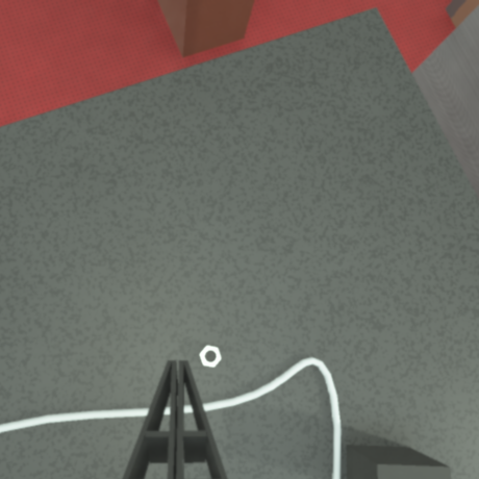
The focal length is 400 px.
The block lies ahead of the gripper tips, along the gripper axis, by 1.8 centimetres.
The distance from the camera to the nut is 27.9 centimetres.
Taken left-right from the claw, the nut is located 2.3 centimetres to the right.
